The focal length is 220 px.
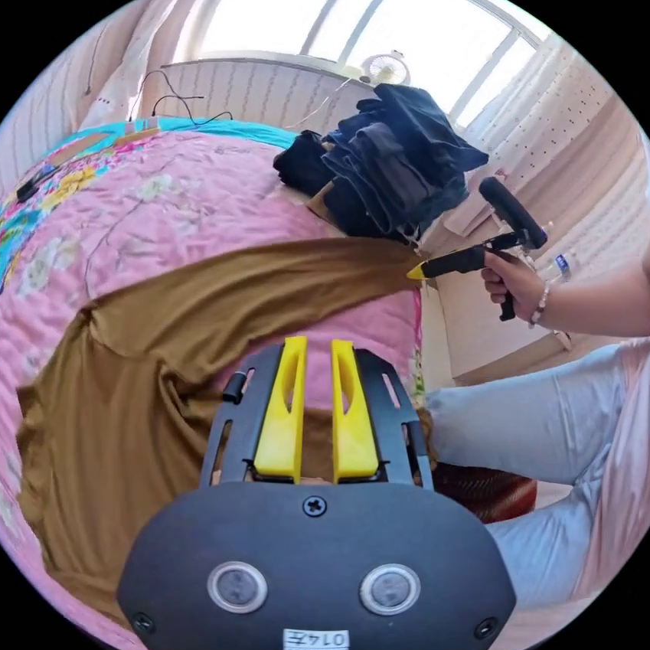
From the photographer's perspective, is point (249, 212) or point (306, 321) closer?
point (306, 321)

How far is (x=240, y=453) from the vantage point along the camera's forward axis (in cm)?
5.9

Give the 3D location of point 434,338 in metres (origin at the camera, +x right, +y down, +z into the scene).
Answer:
(0.684, 0.079, 1.245)

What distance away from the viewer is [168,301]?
23.9cm

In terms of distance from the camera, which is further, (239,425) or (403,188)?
(403,188)

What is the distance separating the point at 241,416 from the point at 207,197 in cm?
45.9

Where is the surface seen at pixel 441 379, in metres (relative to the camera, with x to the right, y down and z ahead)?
(0.677, 0.307, 1.120)

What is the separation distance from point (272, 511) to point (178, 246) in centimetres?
37.3

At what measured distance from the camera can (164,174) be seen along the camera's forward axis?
0.35 meters

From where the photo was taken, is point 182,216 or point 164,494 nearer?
point 164,494

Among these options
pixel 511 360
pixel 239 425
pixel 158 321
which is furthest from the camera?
pixel 511 360

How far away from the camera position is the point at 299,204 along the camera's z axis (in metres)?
0.43

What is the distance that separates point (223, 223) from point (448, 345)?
138.6 centimetres

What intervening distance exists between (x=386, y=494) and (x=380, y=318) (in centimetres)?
32.0

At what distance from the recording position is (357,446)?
0.06 metres

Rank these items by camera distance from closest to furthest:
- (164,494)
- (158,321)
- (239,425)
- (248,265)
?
(239,425)
(164,494)
(158,321)
(248,265)

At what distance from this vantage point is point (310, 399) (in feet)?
0.82

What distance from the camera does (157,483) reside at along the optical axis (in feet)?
0.46

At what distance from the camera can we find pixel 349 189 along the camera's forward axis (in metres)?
0.38

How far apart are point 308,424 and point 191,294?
226 millimetres

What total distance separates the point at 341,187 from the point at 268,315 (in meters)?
0.30

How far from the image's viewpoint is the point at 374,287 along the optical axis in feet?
1.24

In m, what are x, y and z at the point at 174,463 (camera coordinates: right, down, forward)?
(-0.153, 0.138, 0.157)
